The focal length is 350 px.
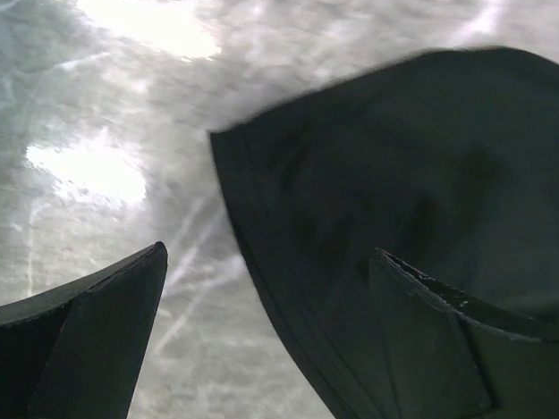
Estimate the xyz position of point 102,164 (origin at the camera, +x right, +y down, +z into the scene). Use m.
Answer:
(-0.090, -0.023, 0.178)

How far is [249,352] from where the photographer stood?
23.5cm

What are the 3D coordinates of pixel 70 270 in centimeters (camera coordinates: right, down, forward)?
(-11.6, 3.4, 19.3)

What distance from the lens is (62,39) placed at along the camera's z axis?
0.157 metres

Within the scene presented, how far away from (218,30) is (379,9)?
0.270ft

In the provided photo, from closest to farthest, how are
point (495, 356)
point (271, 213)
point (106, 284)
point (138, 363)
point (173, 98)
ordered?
1. point (495, 356)
2. point (106, 284)
3. point (138, 363)
4. point (173, 98)
5. point (271, 213)

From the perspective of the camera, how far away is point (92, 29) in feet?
0.518

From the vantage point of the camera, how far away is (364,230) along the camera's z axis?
21.6cm

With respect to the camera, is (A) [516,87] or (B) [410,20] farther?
(A) [516,87]

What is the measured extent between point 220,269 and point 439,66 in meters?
0.170

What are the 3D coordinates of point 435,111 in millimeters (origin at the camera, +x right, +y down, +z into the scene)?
(90, -57, 201)

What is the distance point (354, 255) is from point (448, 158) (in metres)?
0.083

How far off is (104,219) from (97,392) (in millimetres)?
112

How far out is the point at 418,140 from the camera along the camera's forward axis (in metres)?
0.205

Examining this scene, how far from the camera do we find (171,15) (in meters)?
0.162

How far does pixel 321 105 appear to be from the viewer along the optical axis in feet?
0.617

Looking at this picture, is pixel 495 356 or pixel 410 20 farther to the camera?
pixel 410 20

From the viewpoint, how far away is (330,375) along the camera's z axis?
253 mm

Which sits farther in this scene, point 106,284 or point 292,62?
point 292,62

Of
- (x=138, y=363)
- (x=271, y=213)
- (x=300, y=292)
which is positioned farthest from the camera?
(x=300, y=292)

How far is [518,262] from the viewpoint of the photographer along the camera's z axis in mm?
247

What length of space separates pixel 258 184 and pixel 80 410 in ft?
0.433

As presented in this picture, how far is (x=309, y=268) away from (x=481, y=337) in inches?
6.13
